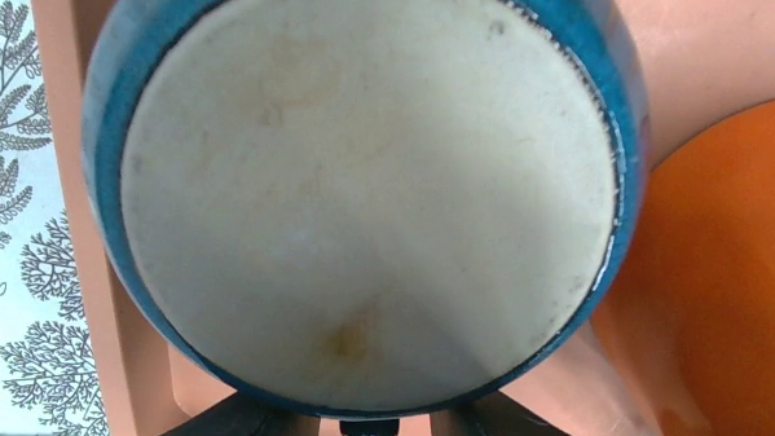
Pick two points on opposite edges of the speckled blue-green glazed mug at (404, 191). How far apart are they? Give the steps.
Actual size ≈ 7.2 cm
Edges: (91, 191), (641, 191)
Apparent size = 641 − 91 = 550 px
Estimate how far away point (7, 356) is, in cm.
18.1
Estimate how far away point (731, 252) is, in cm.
10.2
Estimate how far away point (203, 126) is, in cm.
6.6
